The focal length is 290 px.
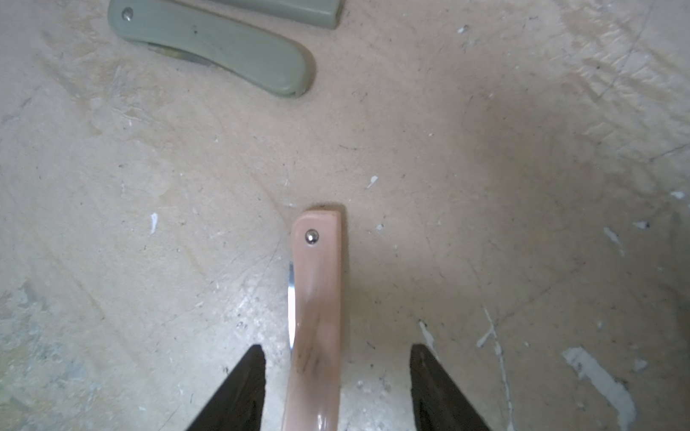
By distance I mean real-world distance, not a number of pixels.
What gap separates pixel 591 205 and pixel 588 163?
1.8cm

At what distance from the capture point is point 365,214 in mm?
130

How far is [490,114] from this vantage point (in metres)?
0.130

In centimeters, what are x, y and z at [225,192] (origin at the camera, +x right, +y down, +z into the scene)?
(-5.6, -1.0, 13.1)

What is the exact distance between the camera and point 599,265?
0.128 metres

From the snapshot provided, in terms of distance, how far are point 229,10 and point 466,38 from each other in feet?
0.369

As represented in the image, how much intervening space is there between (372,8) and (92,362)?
0.658 feet

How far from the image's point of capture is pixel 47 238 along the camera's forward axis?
0.132 metres

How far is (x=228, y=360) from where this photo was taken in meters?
0.129

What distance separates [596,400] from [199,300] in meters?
0.174

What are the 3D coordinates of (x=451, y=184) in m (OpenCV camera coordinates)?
(0.047, -0.013, 0.129)

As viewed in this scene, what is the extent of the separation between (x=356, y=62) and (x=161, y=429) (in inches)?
7.02

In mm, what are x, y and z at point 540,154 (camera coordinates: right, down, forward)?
(86, -25, 129)

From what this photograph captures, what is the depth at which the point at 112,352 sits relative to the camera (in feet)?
0.428

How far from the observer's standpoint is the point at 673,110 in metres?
0.129

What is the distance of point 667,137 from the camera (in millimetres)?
128

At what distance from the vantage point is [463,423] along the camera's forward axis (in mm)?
67

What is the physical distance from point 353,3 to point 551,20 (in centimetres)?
9.1
